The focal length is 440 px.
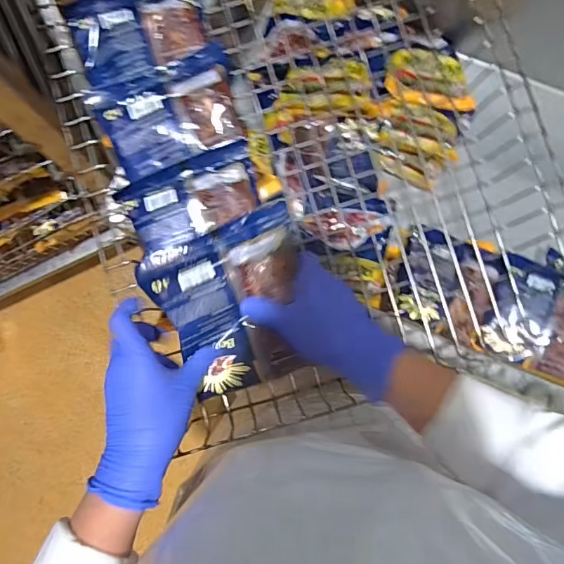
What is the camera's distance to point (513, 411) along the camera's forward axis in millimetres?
298

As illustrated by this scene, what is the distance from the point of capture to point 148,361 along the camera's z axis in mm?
330

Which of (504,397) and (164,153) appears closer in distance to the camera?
(504,397)

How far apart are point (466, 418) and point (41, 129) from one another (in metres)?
0.498

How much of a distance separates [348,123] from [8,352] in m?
1.137

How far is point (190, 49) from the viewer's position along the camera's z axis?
470mm

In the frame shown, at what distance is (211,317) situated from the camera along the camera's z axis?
38.2 cm

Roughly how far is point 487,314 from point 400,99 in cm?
32.9

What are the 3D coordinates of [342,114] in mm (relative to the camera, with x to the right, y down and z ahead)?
(81, -238, 665)

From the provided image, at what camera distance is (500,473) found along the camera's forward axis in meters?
0.284

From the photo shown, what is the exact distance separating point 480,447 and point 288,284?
184 mm

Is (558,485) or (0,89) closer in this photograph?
(558,485)

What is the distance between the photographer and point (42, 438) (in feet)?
3.782

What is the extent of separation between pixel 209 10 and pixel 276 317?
1.232 ft

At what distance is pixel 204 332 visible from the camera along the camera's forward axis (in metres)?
0.382

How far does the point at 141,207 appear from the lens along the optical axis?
0.442 metres

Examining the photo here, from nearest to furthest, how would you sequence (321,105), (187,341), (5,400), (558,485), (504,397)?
1. (558,485)
2. (504,397)
3. (187,341)
4. (321,105)
5. (5,400)

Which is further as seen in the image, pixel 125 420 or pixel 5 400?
pixel 5 400

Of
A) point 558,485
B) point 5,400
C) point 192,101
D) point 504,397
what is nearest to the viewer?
point 558,485

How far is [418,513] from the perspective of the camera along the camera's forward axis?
0.656 ft

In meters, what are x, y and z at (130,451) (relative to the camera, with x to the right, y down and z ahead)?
(-0.111, 0.123, 0.303)

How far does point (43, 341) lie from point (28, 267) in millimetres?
321

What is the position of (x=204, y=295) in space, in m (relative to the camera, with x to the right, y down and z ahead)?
(-0.070, 0.013, 0.382)
